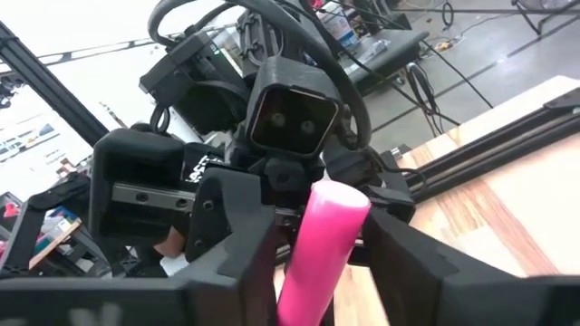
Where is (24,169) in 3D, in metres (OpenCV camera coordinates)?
(-3.586, 0.070, 3.924)

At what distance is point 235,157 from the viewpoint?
0.172m

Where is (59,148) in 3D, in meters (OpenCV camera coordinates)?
(-3.345, -0.227, 4.206)

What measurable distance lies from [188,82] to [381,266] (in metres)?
0.177

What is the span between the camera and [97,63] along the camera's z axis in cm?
341.4

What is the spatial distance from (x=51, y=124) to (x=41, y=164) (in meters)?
0.586

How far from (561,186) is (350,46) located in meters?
1.034

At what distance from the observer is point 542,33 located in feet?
7.835

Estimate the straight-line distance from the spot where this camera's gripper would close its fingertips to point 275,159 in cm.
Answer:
7.3

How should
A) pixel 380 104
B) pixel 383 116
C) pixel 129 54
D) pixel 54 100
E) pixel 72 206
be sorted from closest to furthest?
pixel 54 100 < pixel 72 206 < pixel 383 116 < pixel 380 104 < pixel 129 54

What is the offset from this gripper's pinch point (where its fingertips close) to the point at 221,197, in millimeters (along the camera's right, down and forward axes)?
(-45, -2, 36)

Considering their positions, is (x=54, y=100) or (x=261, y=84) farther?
(x=54, y=100)

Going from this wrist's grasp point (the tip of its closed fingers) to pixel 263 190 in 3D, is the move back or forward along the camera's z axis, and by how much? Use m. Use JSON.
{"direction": "forward", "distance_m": 0.063}

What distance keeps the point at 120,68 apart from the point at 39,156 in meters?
1.811

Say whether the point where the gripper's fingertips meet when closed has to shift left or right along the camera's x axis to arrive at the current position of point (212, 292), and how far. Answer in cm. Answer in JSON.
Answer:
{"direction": "left", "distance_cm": 2.2}

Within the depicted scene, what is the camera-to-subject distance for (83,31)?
326.0 centimetres

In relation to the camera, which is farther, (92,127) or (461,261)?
(92,127)

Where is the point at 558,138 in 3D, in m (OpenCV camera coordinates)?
(0.417, -0.041, 0.453)

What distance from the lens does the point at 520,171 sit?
0.451 meters

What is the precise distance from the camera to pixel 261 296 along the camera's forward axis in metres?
0.073

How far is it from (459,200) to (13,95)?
542.3cm

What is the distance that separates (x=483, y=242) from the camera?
0.399 metres

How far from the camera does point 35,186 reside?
3959mm

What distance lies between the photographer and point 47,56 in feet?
10.206

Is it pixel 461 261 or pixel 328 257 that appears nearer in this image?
pixel 461 261

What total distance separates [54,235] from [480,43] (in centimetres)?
451.5

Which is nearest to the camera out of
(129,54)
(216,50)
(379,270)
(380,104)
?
(379,270)
